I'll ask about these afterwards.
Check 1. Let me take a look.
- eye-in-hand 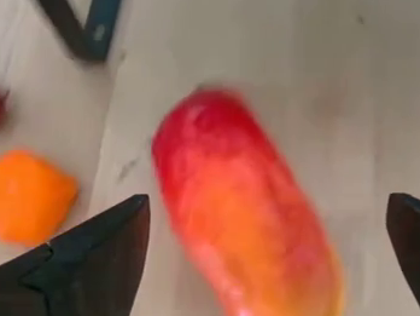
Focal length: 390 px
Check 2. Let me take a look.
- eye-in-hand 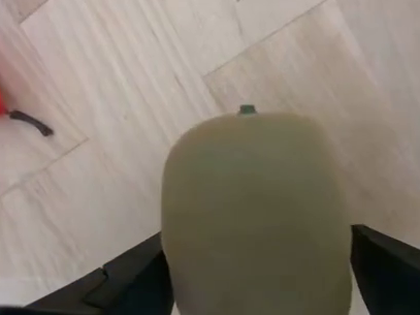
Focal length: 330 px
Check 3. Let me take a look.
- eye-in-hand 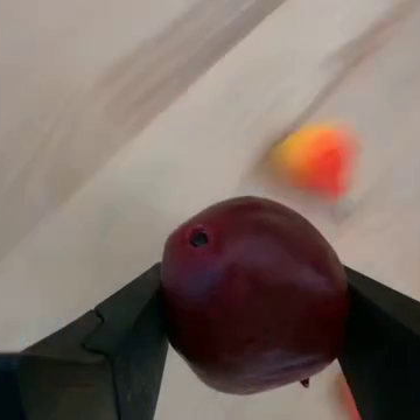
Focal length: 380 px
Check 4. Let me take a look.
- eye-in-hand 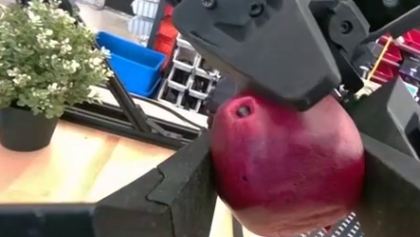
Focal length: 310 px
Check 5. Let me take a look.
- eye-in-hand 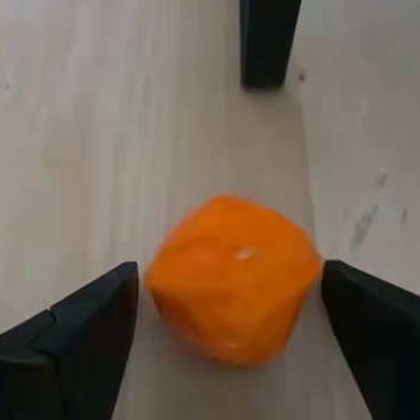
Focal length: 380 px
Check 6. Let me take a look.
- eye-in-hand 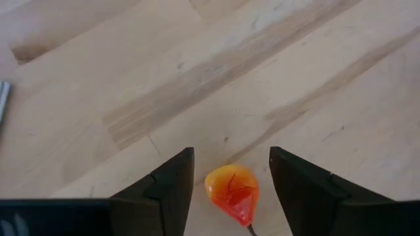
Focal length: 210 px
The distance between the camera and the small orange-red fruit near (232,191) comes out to 0.11m.
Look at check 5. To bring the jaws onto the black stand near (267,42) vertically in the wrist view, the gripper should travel 0.06m up.
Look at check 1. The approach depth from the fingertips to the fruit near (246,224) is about 0.02m.
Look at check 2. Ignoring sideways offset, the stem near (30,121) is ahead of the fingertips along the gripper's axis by 0.03m.
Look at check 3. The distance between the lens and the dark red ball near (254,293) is 0.08m.
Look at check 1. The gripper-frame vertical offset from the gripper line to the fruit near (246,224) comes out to 0.02m down.
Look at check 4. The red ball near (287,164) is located 0.03m from the end effector's fingertips.
